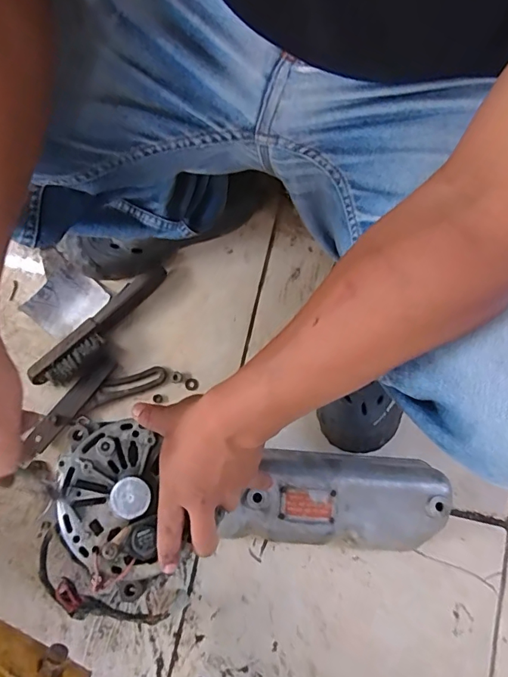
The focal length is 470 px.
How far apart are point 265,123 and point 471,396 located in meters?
0.265

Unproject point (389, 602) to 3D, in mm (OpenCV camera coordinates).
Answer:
(180, 352, 625)

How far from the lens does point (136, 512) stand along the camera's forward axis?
401 mm

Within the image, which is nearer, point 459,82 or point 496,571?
point 459,82

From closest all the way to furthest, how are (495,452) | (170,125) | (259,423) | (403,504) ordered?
(495,452) → (259,423) → (170,125) → (403,504)

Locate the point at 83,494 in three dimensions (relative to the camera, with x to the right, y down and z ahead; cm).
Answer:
(-15.2, 13.9, 41.7)

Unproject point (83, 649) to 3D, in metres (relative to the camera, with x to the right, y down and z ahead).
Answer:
(-0.220, 0.402, 0.608)

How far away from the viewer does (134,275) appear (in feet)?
2.222

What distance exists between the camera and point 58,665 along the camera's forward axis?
0.482 meters

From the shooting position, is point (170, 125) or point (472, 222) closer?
point (472, 222)

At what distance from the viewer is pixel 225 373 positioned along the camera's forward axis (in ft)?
2.241

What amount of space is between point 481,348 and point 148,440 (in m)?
0.293

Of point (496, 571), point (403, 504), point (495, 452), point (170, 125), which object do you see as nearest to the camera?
point (495, 452)

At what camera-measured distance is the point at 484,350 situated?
9.93 inches

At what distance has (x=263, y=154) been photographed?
42.4 centimetres

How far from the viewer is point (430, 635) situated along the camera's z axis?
0.619 m

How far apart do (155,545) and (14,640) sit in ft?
0.829

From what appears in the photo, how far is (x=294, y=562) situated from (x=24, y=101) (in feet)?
1.958

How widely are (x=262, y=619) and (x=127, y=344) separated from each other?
41.6cm

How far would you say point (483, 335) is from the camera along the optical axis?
25.6 centimetres

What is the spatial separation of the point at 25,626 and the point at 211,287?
1.704 feet

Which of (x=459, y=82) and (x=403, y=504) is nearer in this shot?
(x=459, y=82)

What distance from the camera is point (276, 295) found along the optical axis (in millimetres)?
703
